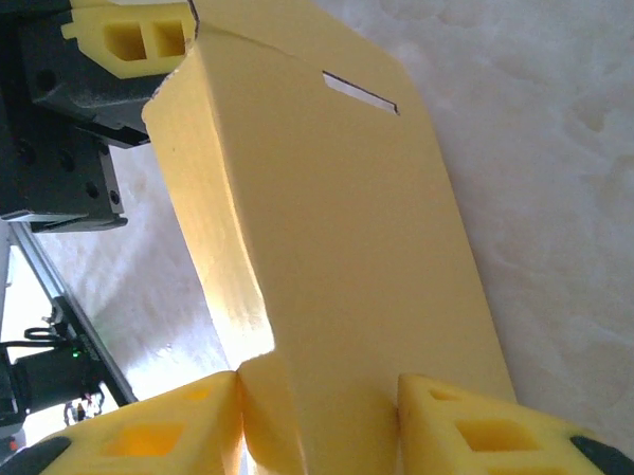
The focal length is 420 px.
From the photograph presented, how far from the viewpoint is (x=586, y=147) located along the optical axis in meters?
0.158

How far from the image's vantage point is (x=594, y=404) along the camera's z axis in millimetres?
162

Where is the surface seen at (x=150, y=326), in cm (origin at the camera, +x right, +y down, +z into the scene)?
(-15.3, 8.2, 38.3)

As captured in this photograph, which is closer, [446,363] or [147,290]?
[446,363]

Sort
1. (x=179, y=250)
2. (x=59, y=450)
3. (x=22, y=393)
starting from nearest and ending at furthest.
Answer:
(x=59, y=450) → (x=179, y=250) → (x=22, y=393)

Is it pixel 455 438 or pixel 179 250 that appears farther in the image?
pixel 179 250

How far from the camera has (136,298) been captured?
1.303ft

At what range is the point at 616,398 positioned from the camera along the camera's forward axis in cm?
15.7

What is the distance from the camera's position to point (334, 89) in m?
0.124

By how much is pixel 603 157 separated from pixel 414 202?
7.6cm

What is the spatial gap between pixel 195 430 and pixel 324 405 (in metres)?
0.027

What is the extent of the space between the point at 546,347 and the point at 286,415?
0.138 m

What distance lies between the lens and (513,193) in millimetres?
176

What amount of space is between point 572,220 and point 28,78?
18.9cm

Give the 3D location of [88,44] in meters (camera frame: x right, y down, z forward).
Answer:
(-0.060, -0.051, 0.108)

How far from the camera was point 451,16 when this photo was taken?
187mm

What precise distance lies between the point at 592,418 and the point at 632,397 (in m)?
0.017

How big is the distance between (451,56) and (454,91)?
0.052 ft

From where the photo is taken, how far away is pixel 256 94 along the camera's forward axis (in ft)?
0.305

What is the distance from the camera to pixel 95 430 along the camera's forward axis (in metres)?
0.066

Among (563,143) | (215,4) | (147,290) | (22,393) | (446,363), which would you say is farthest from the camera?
(22,393)

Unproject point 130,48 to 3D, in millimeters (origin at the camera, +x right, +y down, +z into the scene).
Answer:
(-52, -53, 116)

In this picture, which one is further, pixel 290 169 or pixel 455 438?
pixel 290 169
